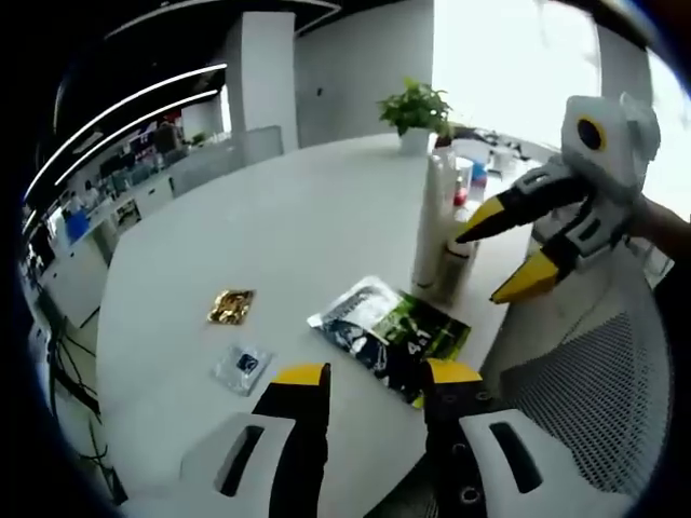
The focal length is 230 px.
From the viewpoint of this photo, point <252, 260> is 358 millimeters away.
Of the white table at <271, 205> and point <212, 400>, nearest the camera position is point <212, 400>.
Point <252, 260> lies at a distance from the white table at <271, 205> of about 224 millimeters.
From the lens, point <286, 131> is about 2327 millimeters away.
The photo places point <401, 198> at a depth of 534 millimeters.
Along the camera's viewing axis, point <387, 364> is 217 millimeters out.
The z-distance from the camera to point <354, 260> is 351 millimeters.
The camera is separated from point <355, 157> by 885 millimeters.
